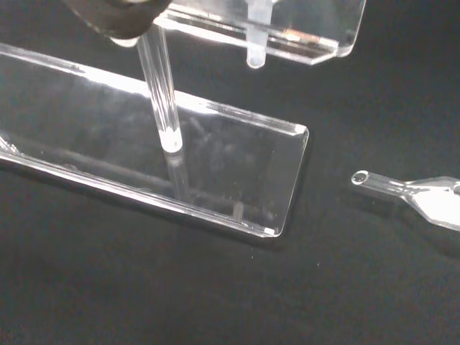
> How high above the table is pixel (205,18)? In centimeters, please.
17.8 cm
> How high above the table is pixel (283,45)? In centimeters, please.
17.7 cm
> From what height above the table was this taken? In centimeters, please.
29.8 cm
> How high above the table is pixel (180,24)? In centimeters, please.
17.3 cm
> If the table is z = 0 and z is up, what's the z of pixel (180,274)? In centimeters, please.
0.0 cm
